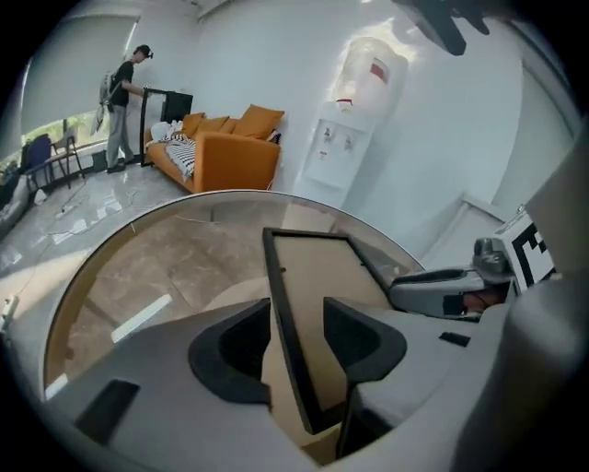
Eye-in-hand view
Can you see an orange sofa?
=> Yes
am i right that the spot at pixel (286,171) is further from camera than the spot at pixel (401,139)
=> Yes
